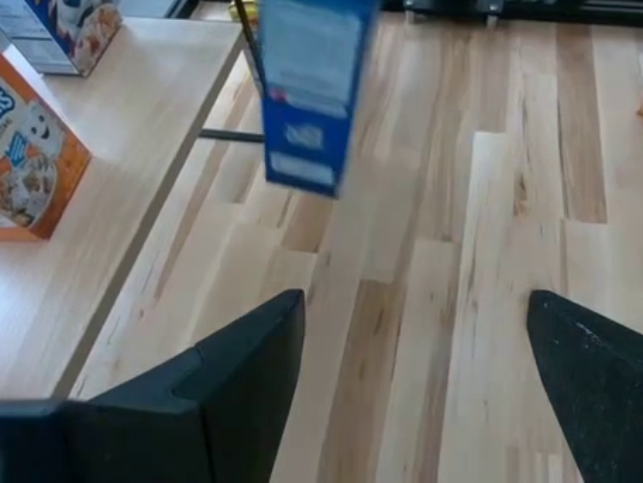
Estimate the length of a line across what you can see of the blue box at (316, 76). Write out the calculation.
True span ~ 4.0 cm
Edge pixels: (262, 65), (358, 86)
Span in the image = sqrt((358 - 262)**2 + (86 - 65)**2) = 98 px
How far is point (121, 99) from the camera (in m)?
0.341
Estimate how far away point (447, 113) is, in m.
0.518
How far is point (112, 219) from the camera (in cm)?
28.5
